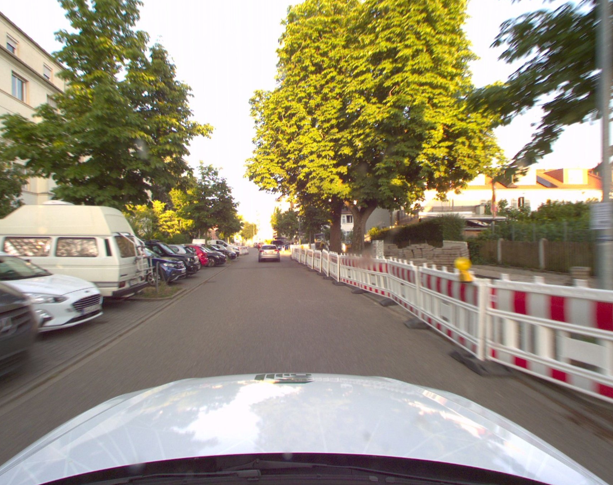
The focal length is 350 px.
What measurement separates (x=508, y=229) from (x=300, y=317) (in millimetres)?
13816

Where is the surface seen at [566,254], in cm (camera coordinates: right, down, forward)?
(857, 38, 1235)

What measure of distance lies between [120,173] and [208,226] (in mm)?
18189

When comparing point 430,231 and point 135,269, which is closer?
point 135,269

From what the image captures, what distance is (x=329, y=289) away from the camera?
37.0ft

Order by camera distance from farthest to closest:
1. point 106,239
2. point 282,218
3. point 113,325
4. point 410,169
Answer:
1. point 282,218
2. point 410,169
3. point 106,239
4. point 113,325

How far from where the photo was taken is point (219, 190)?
27534 mm

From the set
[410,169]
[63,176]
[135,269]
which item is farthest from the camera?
[410,169]

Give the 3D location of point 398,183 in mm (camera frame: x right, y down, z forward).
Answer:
(4649, -3032, 18459)

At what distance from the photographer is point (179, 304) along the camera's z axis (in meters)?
8.80

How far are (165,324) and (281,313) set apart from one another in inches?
92.0

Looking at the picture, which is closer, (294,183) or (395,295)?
(395,295)

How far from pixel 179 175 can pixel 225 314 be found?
742cm

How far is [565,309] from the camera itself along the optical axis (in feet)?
11.9

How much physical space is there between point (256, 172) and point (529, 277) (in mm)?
13469

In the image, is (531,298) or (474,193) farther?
(474,193)

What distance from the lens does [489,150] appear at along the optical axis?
1621 cm

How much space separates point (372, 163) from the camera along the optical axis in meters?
19.2

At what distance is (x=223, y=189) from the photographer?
27.0 m

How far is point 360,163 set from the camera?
752 inches

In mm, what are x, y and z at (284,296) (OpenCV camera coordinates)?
(-660, 1471, 9529)

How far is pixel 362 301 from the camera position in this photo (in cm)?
900

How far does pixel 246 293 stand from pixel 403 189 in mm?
10979
